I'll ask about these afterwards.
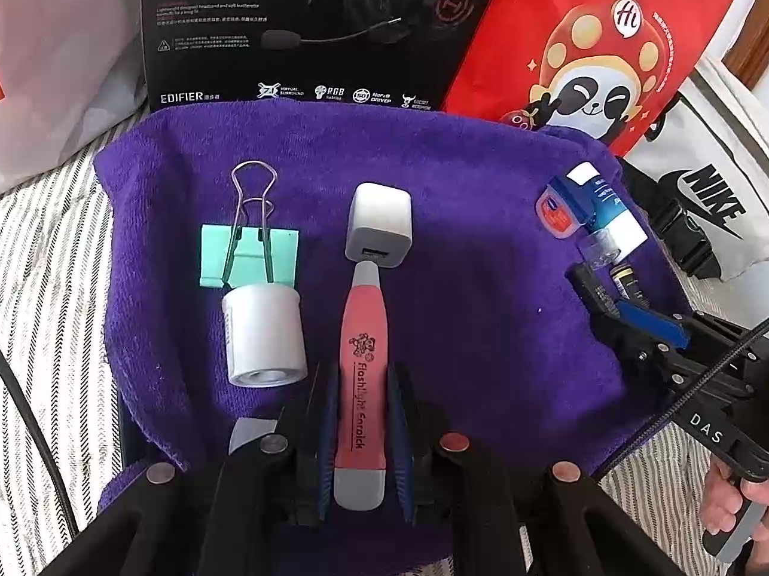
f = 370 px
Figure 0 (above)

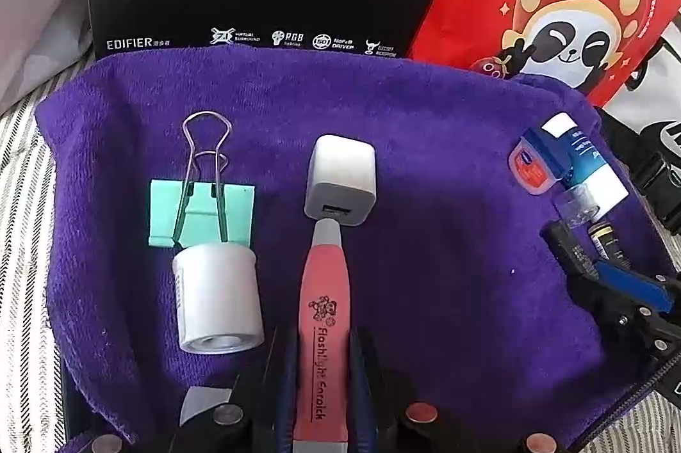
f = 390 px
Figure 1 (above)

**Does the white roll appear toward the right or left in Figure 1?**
left

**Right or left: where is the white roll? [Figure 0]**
left

